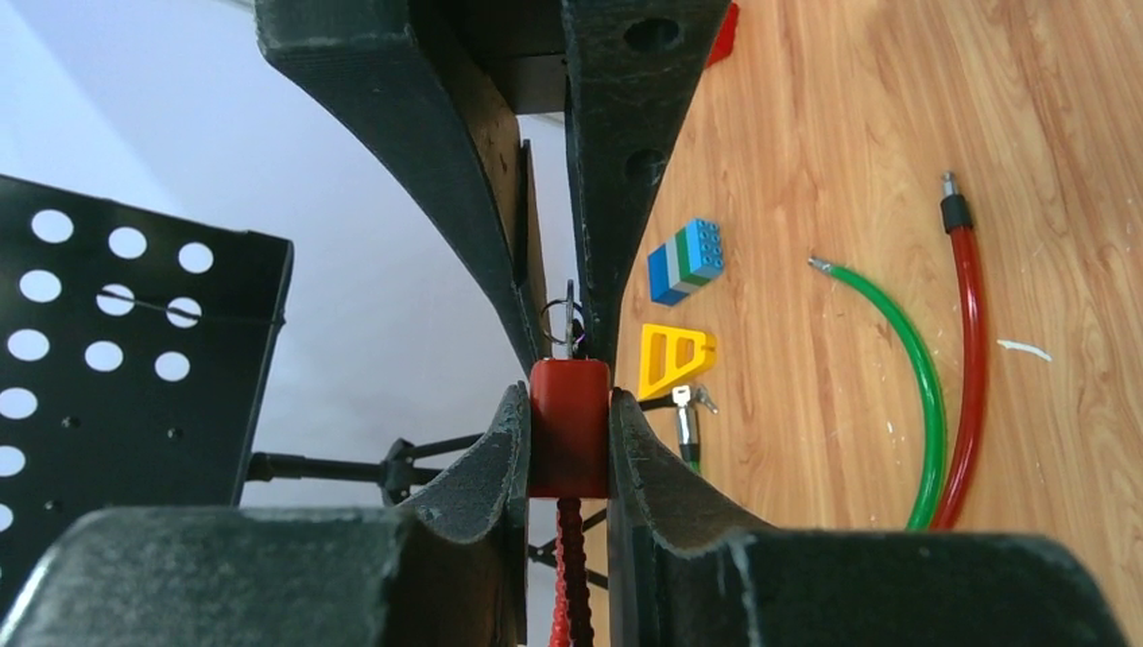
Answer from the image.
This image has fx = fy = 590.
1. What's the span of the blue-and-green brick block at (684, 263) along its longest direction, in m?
0.102 m
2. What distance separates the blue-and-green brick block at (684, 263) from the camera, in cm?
66.3 cm
